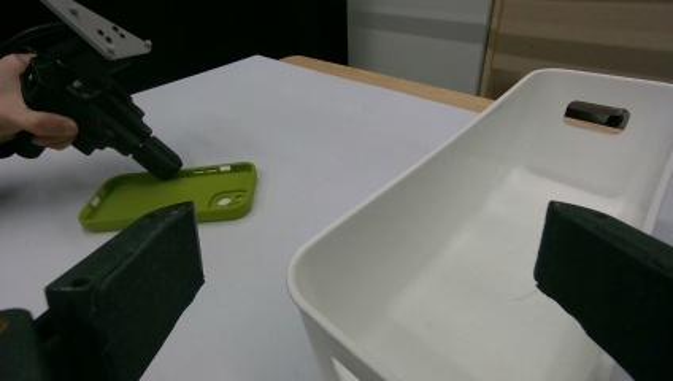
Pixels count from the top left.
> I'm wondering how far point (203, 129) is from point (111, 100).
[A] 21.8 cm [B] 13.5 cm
[B]
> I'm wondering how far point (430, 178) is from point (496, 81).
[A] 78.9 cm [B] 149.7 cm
[B]
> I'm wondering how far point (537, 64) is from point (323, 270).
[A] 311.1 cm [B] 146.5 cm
[B]
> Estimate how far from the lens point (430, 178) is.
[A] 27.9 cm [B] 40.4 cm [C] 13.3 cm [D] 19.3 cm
[D]
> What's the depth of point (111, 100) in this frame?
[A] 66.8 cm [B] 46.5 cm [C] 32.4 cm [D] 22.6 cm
[C]
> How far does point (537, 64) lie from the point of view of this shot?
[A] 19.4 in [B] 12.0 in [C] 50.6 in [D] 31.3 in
[C]
